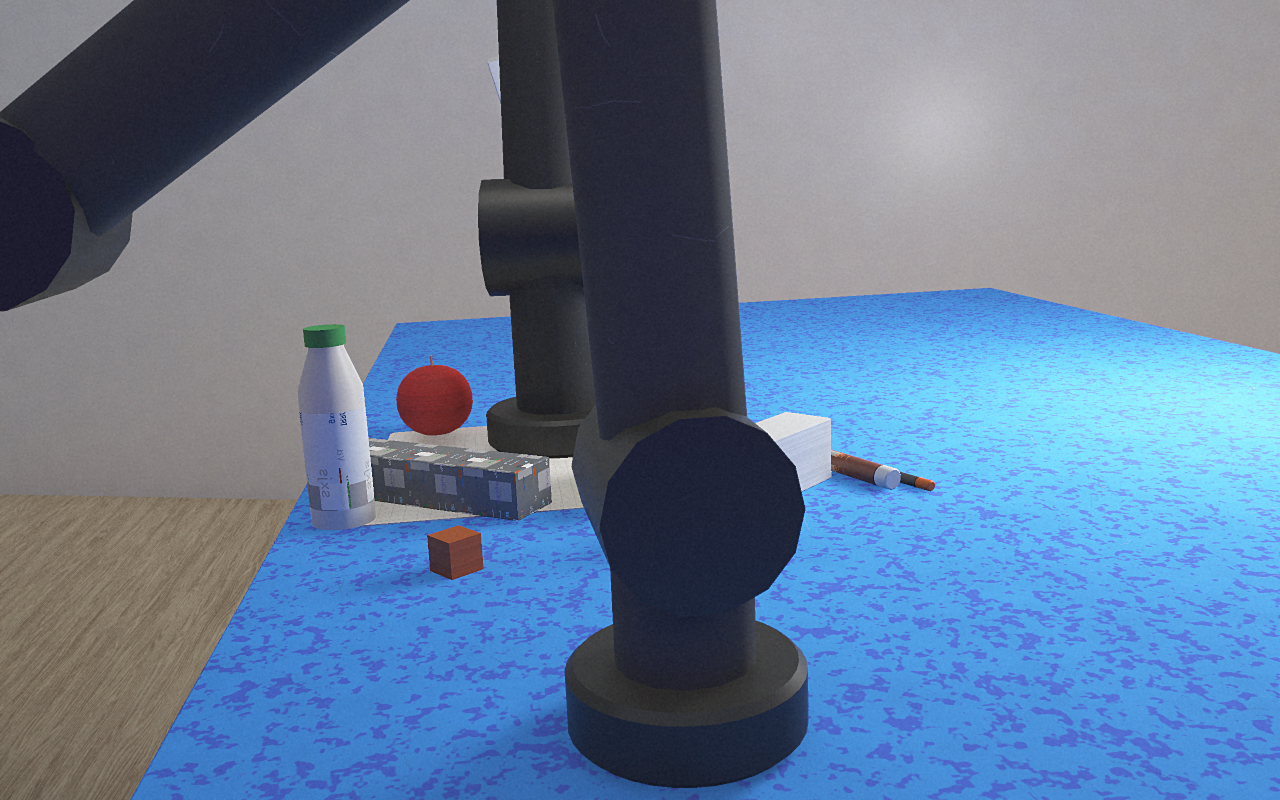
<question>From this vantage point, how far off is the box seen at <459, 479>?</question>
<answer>82.4cm.</answer>
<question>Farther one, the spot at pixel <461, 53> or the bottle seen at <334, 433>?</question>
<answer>The spot at pixel <461, 53>.</answer>
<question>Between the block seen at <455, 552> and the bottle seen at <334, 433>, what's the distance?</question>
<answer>15.8cm.</answer>
